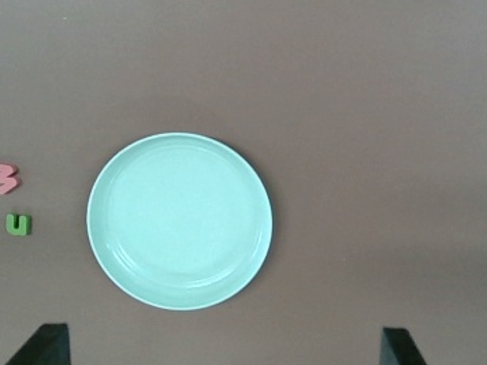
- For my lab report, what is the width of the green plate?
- 20.0 centimeters.
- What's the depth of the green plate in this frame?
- 58.7 centimeters.
